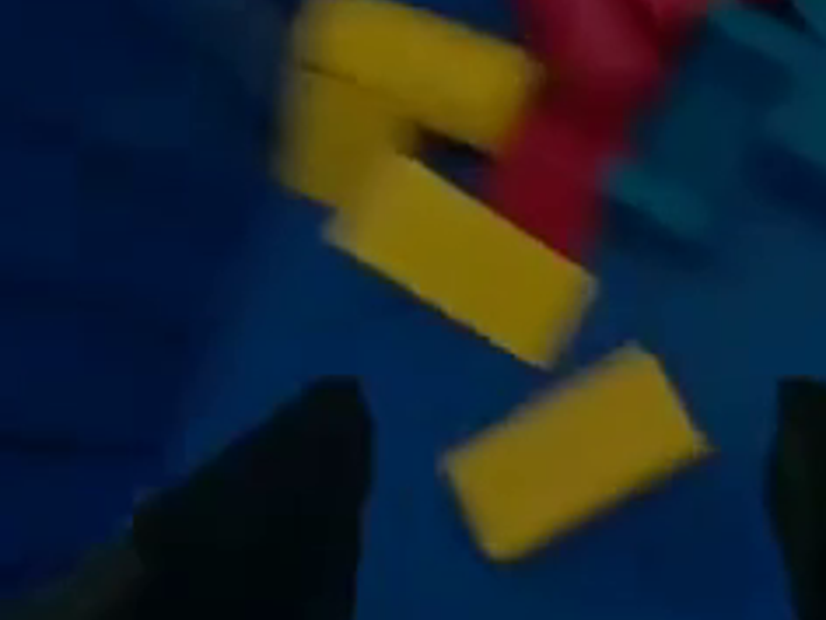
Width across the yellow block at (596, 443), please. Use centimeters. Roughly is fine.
around 3 centimeters

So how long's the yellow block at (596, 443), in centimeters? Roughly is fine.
around 6 centimeters

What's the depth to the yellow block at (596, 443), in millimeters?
around 291 millimeters

